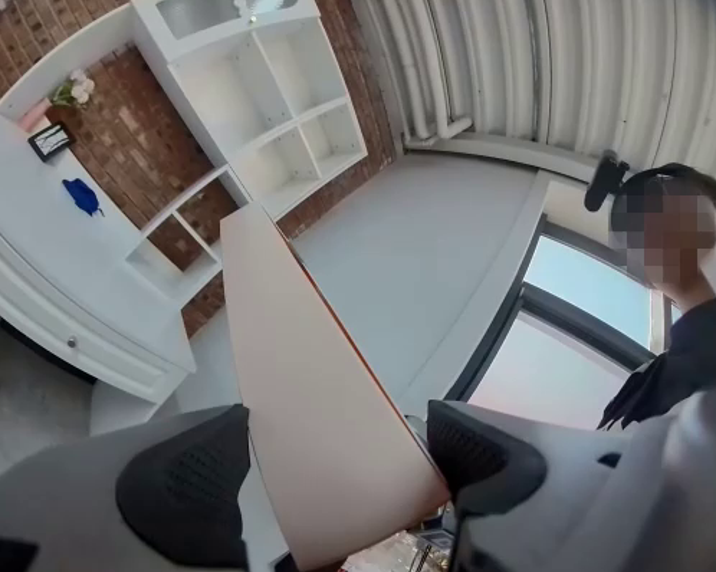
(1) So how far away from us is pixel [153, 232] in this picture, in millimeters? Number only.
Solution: 727
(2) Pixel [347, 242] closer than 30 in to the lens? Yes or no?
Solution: No.
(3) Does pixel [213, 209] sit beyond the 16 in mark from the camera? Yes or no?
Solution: Yes.
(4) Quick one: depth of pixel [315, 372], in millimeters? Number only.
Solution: 83
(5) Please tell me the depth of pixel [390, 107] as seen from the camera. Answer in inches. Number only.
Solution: 53.6
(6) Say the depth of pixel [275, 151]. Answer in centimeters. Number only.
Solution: 93.3
